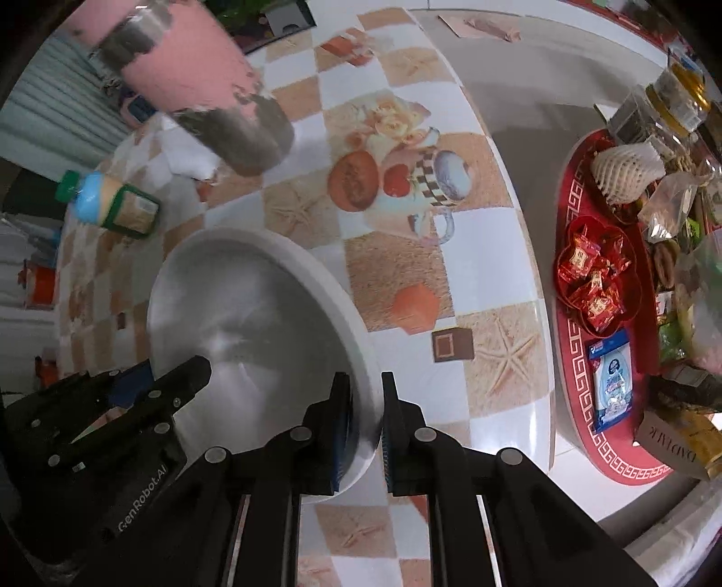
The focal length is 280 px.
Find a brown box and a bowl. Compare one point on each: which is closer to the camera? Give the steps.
Brown box: at (452, 343), depth ≈ 16.1 cm
Bowl: at (247, 300), depth ≈ 13.2 cm
Depths: 13.2 < 16.1
Answer: bowl
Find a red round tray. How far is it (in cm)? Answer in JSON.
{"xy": [572, 204], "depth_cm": 32.1}
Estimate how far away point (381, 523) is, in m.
0.165
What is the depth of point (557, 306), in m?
0.322
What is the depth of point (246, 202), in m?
0.205
